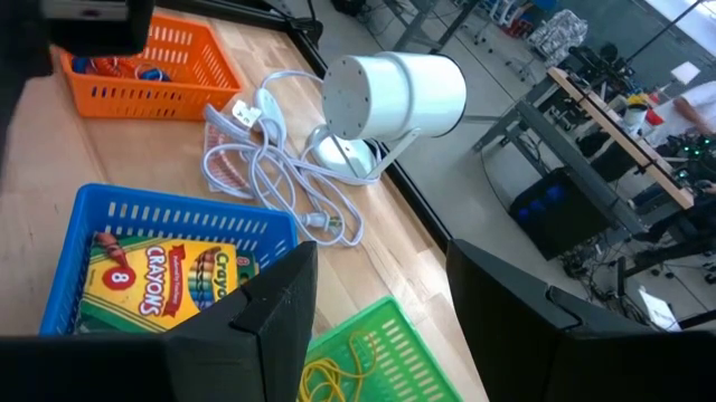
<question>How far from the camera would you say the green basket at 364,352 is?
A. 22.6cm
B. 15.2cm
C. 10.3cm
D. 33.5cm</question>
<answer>D</answer>
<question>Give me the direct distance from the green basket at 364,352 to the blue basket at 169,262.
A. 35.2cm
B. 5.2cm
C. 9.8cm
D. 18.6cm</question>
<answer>D</answer>
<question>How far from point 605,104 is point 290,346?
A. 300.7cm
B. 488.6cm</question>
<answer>A</answer>
